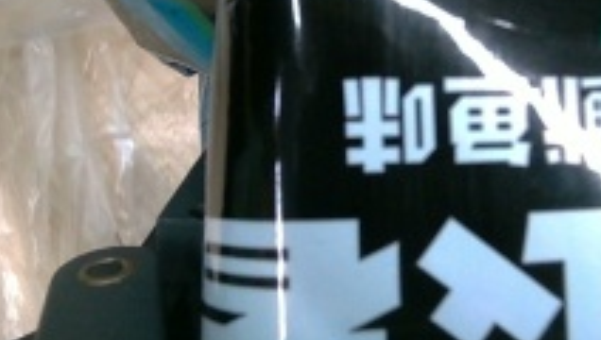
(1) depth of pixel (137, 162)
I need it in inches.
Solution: 10.0
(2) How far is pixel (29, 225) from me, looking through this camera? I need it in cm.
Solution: 23.8
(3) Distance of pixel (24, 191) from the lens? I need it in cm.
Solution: 24.0
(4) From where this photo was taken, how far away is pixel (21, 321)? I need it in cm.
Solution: 23.1
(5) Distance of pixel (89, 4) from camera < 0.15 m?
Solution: No.
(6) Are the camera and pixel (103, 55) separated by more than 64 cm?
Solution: No.
